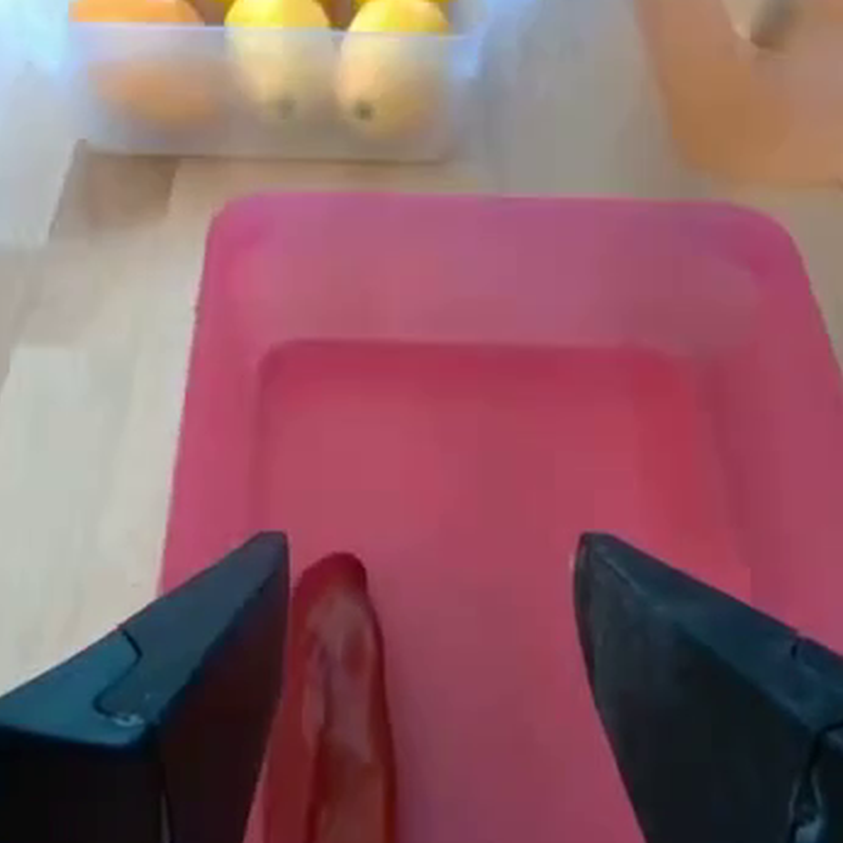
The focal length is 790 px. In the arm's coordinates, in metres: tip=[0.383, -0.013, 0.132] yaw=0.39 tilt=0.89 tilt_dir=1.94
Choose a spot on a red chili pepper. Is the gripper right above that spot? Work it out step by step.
Red chili pepper: pixel (330, 788)
Where the gripper would land: (396, 736)
Offset right in the image: about -0.017 m
Offset up in the image: about -0.016 m
Image right, in the arm's axes = (cos(yaw), sin(yaw)) = (cos(0.39), sin(0.39)) = (0.925, 0.380)
Image up, in the arm's axes = (-sin(yaw), cos(yaw)) = (-0.380, 0.925)
Move = offset right * image right + offset up * image up = -0.017 * (0.925, 0.380) + (-0.016) * (-0.380, 0.925) = (-0.010, -0.021) m
Goal = tip + move = (0.383, -0.013) + (-0.010, -0.021) = (0.373, -0.034) m
Length of the move = sqrt((-0.010)^2 + (-0.021)^2) = 0.023 m
Lined up (within 0.02 m)? 0.023 >= 0.02, so no
